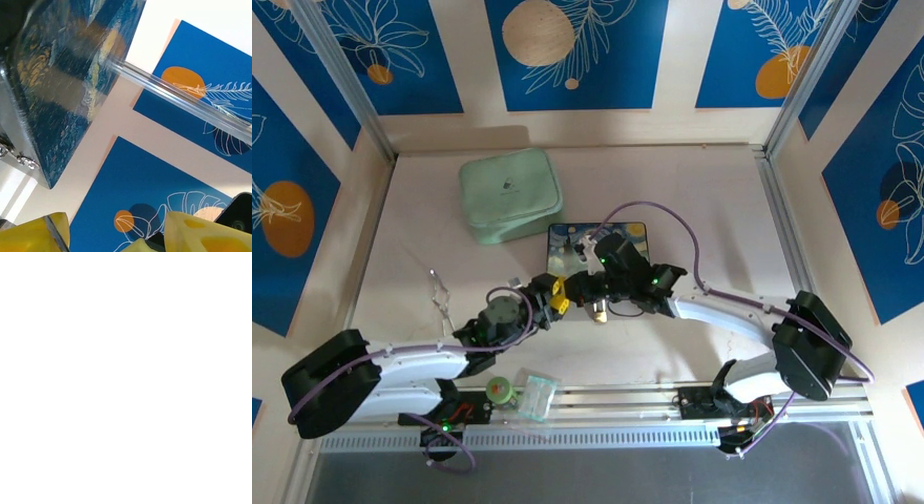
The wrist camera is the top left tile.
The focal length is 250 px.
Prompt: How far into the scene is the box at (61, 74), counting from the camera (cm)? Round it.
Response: 11 centimeters

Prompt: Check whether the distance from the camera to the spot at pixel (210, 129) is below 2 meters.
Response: yep

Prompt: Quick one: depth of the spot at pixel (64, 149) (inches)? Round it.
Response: 9 inches

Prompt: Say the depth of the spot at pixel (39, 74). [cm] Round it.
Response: 9 centimeters

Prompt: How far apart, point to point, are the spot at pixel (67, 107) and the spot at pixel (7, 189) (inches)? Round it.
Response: 13 inches

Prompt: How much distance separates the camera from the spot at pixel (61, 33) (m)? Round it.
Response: 0.09 meters

